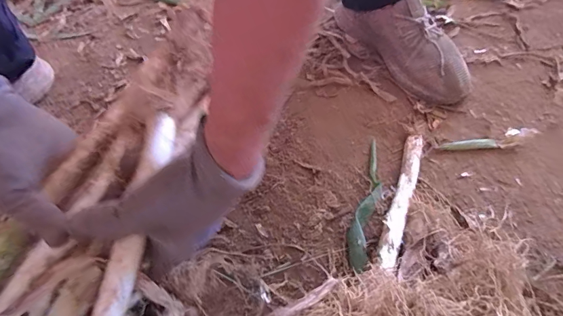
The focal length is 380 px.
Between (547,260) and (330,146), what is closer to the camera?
(547,260)

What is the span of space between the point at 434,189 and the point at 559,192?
14.9cm

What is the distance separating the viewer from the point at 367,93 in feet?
1.808

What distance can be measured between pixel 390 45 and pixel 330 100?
0.124 metres

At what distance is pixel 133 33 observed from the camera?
0.656 m

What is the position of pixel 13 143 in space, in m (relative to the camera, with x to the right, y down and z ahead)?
(-0.207, -0.011, 0.296)

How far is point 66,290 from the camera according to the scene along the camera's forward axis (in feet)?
0.901

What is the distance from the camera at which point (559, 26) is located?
2.119ft

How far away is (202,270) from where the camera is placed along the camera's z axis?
1.196ft

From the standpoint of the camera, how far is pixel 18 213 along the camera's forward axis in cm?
28.6

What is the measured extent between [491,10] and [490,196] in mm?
401

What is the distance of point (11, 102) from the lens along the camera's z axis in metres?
0.305

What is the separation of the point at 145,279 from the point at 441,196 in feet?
1.085

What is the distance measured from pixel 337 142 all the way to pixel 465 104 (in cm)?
19.6

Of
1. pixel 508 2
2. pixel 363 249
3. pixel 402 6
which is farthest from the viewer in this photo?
pixel 508 2

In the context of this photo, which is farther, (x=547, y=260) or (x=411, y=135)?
(x=411, y=135)

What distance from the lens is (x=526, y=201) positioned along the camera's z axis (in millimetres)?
447

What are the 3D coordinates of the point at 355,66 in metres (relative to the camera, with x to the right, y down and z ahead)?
(0.109, -0.136, 0.568)

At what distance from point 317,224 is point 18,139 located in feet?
0.957

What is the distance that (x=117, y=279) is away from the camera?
267mm

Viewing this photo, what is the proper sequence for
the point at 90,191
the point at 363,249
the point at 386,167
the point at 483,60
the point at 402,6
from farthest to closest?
the point at 483,60 → the point at 402,6 → the point at 386,167 → the point at 363,249 → the point at 90,191

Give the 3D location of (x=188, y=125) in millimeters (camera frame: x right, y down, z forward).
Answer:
(-83, -29, 341)
